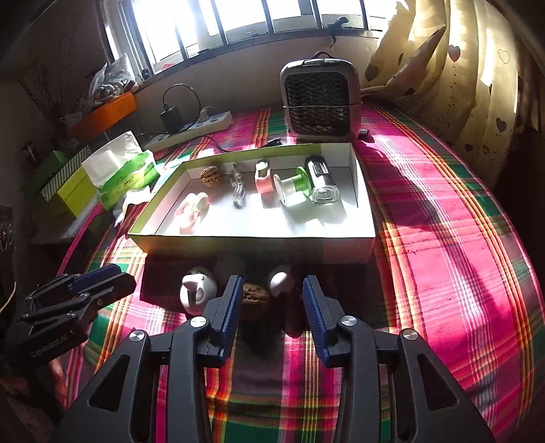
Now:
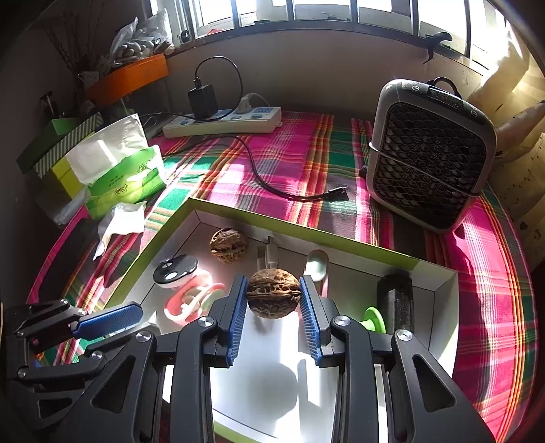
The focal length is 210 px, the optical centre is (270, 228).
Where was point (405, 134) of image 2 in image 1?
[297, 91]
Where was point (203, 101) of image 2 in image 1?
[172, 119]
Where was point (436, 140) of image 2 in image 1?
[314, 86]
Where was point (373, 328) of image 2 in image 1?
[298, 174]
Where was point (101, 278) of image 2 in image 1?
[123, 236]
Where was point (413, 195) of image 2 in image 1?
[316, 122]
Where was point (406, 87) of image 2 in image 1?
[290, 66]
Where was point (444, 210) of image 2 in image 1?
[339, 123]
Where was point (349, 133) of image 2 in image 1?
[282, 114]
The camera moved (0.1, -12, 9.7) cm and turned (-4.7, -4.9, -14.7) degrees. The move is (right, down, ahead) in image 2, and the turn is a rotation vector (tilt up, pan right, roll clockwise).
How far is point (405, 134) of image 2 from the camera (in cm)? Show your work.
Same point in image 1: (297, 91)
Lens distortion: too large to triangulate
Estimated depth ≈ 13.1 cm
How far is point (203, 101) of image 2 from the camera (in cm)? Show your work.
Same point in image 1: (172, 119)
Lens distortion: too large to triangulate
Estimated depth ≈ 33.7 cm
